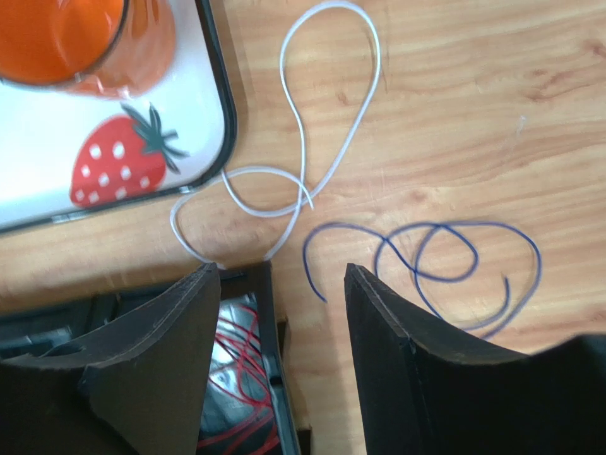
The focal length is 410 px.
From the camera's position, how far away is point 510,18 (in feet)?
0.849

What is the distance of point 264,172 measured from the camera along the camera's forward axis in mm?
279

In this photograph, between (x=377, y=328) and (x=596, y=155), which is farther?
(x=596, y=155)

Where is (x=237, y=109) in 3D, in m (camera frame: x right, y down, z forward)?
(-0.044, -0.079, 0.270)

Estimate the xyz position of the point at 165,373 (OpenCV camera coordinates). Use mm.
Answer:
(-29, 30, 83)

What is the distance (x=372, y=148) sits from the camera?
27.6 centimetres

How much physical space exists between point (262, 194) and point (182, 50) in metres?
0.106

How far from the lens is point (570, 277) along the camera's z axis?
295 mm

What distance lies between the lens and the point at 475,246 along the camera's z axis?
0.952 feet

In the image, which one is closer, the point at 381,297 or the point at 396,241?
the point at 381,297

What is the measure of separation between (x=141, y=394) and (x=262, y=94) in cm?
23.1

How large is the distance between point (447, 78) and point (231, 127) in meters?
0.142

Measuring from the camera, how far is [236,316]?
0.976ft

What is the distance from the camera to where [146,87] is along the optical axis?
0.256m

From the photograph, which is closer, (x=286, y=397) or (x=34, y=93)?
(x=286, y=397)

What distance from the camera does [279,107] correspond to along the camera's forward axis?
27.0cm

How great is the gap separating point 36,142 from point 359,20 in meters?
0.232
